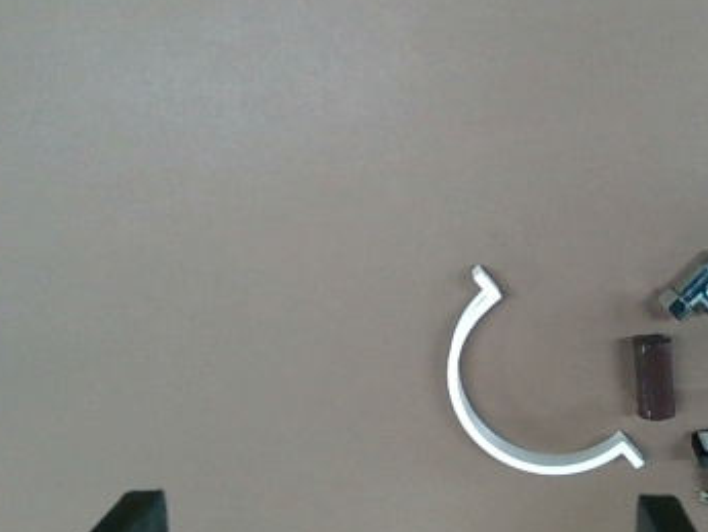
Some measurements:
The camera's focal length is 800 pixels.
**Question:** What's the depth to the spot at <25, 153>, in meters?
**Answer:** The spot at <25, 153> sits about 0.670 meters away.

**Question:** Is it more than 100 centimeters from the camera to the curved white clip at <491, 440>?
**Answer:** No.

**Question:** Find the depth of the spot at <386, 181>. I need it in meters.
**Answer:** The spot at <386, 181> sits about 0.618 meters away.

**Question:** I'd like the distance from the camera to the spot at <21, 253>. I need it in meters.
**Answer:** Roughly 0.687 meters from the viewpoint.

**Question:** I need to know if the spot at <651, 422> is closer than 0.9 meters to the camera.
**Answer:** Yes.

